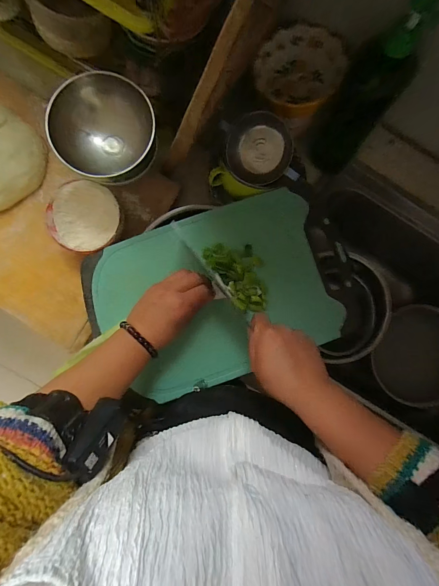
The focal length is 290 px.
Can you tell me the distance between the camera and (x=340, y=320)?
48.1 cm

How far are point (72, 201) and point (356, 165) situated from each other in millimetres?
536

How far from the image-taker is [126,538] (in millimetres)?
172

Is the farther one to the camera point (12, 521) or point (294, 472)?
point (294, 472)

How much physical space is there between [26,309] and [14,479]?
0.360m

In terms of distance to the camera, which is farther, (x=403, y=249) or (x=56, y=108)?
(x=403, y=249)

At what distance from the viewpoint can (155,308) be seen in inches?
15.10

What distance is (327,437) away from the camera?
1.048 feet

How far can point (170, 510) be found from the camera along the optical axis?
201mm

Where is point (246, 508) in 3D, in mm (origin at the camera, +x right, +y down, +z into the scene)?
(19, 147, 198)

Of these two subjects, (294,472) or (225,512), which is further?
(294,472)

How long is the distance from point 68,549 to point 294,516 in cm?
14.3

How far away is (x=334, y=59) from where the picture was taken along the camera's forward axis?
468 millimetres

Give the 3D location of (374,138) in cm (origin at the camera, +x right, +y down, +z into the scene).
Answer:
(30.9, -30.7, 57.7)

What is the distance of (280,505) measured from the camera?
0.211m

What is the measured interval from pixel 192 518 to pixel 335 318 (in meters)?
0.370

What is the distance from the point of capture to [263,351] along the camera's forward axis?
363mm

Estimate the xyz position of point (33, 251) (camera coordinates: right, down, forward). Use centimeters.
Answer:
(-33.9, -7.6, 52.9)

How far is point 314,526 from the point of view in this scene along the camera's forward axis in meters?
0.197

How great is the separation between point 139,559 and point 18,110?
0.706m

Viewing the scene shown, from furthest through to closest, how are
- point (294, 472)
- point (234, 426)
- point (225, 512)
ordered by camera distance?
point (234, 426) → point (294, 472) → point (225, 512)

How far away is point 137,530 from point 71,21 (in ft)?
2.071

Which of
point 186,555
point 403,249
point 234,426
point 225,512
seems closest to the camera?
point 186,555
